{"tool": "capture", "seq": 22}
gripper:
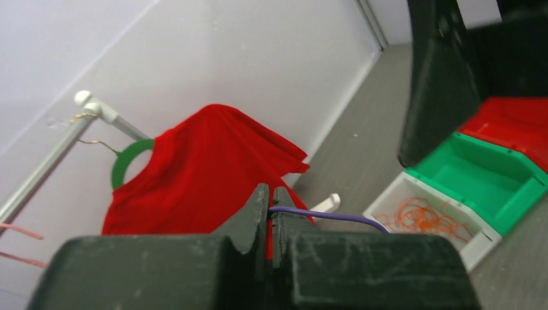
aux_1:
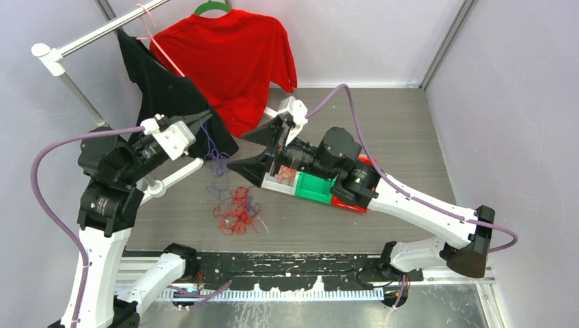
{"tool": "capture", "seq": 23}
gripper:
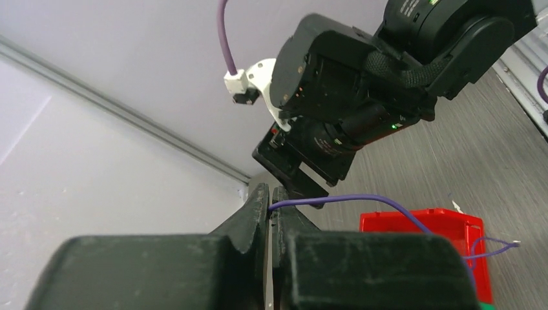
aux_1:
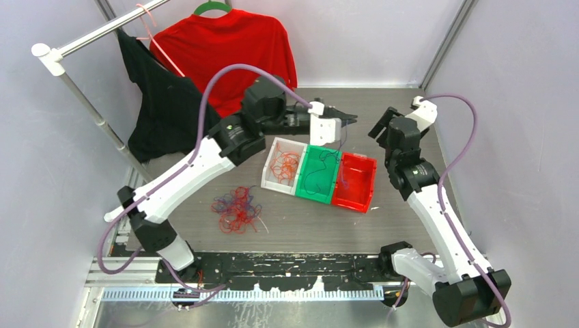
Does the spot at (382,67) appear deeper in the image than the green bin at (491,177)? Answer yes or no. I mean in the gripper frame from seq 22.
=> Yes.
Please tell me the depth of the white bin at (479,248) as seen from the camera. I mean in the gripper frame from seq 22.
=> 44.2 cm, roughly.
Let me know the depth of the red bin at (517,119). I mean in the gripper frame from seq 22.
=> Maybe 53.4 cm.
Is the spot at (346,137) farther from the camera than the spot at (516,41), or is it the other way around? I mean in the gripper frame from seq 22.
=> The spot at (346,137) is deeper.
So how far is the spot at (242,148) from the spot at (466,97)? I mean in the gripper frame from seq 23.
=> Around 57.5 cm, point to point.
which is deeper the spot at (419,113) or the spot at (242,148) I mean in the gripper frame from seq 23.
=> The spot at (242,148) is deeper.
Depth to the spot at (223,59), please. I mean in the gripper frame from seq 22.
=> I'd estimate 69.5 cm.
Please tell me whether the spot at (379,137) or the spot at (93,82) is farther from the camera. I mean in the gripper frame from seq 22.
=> The spot at (379,137) lies farther out.
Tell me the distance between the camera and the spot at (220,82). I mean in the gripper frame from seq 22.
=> 70.0 cm from the camera.
